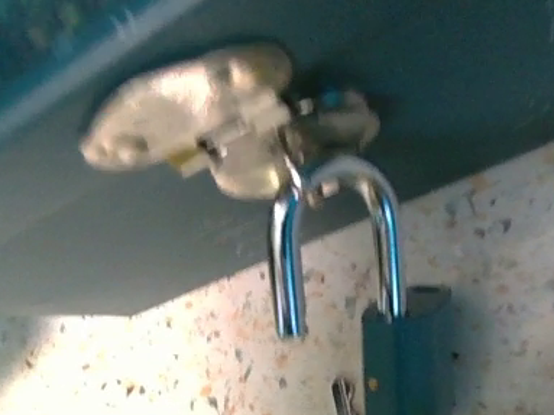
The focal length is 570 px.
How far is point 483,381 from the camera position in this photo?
95mm

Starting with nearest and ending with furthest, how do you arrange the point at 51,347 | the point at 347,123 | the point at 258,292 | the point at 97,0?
the point at 97,0 → the point at 347,123 → the point at 258,292 → the point at 51,347

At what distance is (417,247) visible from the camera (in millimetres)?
106

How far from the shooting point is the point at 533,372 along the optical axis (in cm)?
9.1

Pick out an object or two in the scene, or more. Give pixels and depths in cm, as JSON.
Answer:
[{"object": "padlock", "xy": [408, 382], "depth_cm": 8.1}, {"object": "silver hasp", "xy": [195, 129], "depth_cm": 5.9}]

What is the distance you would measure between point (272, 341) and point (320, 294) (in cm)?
1.5

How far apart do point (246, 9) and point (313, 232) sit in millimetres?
71

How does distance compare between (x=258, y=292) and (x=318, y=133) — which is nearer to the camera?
(x=318, y=133)

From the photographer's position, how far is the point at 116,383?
142mm

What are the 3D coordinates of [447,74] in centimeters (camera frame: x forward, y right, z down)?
(6.6, 2.0, -1.6)

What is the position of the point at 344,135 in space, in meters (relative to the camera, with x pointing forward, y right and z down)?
(0.071, 0.009, -0.009)

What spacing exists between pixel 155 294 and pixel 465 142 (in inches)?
2.91

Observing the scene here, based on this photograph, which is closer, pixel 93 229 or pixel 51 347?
pixel 93 229

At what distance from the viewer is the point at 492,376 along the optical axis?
0.309ft

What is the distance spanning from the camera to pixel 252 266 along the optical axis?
4.97 inches

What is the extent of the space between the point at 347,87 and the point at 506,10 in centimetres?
1.8

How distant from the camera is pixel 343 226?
114mm

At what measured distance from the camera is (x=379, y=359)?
0.270 feet
